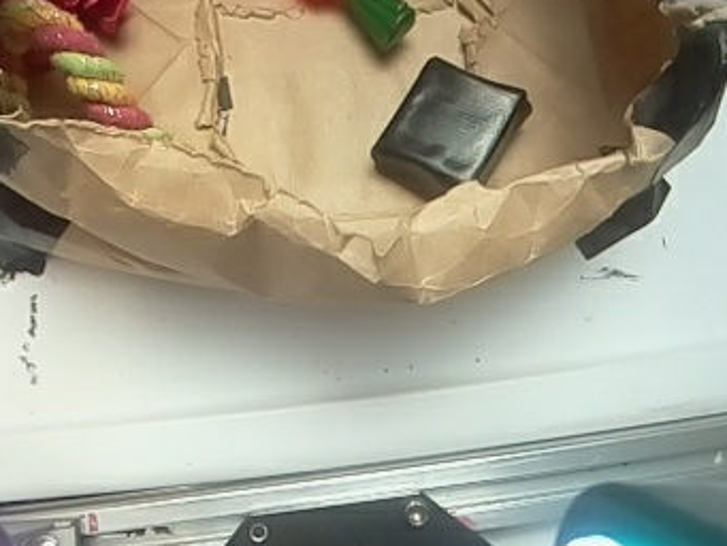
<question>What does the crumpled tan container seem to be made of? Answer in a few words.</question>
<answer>Brown paper</answer>
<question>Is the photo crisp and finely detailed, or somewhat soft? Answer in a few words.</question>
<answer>Somewhat soft</answer>
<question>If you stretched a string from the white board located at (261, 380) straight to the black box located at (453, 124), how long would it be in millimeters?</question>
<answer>124</answer>
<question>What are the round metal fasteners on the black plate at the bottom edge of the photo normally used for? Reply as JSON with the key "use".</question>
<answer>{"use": "holding parts together"}</answer>
